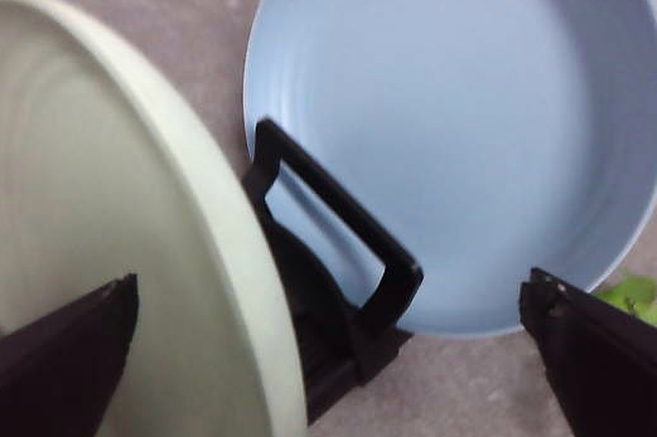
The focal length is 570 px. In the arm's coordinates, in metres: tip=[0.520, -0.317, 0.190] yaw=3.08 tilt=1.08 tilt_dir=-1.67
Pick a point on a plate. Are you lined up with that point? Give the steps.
Plate: pixel (459, 44)
Spot straight below the gripper: below the picture
Offset right in the picture ≈ 0.057 m
Offset up in the picture ≈ 0.139 m
Picture right, in the arm's axes = (cos(yaw), sin(yaw)) = (cos(3.08), sin(3.08)) = (-0.998, 0.062)
Picture up, in the arm's axes = (-sin(yaw), cos(yaw)) = (-0.062, -0.998)
Move = offset right * picture right + offset up * picture up = 0.057 * (-0.998, 0.062) + 0.139 * (-0.062, -0.998) = (-0.066, -0.135) m
New position = tip + move = (0.520, -0.317) + (-0.066, -0.135) = (0.454, -0.452) m
Length of the move = sqrt((-0.066)^2 + (-0.135)^2) = 0.150 m
Lined up (within 0.02 m)? 0.150 >= 0.02, so no
